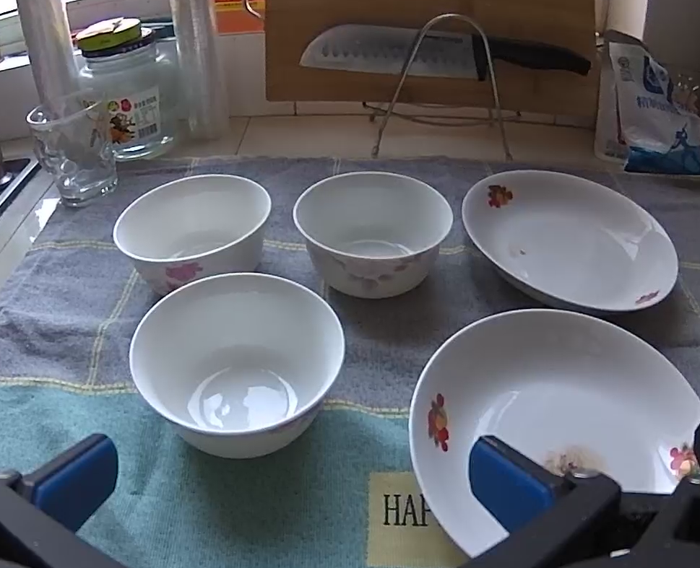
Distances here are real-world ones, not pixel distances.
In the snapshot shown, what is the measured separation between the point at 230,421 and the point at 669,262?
35.4 cm

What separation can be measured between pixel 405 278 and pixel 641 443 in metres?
0.190

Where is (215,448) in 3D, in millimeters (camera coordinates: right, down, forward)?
(-67, 83, 256)

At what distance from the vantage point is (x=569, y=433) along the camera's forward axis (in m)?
0.291

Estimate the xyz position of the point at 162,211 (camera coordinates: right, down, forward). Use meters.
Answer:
(-0.147, -0.059, 0.403)

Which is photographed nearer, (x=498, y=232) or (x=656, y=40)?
(x=498, y=232)

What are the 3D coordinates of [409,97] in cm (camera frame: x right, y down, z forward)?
(6.5, -19.6, 53.9)

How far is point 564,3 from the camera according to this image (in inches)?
19.81

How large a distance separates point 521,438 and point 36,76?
0.617 meters

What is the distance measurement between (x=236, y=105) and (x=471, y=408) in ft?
1.628

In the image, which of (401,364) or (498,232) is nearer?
(401,364)

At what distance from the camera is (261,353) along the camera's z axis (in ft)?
1.054

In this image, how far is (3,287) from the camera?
39.6 centimetres

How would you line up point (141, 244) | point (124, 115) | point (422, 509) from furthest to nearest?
1. point (124, 115)
2. point (141, 244)
3. point (422, 509)

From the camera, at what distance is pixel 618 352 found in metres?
0.315

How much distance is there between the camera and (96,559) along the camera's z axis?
0.204 ft

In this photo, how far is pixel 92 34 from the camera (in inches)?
18.64

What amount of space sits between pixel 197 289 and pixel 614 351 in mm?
266

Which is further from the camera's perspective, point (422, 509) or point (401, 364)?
point (401, 364)

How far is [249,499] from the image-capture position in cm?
26.3

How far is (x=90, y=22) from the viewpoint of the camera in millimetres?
649

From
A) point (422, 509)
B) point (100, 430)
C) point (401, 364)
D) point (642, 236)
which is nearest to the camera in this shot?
point (422, 509)

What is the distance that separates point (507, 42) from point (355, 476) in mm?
451
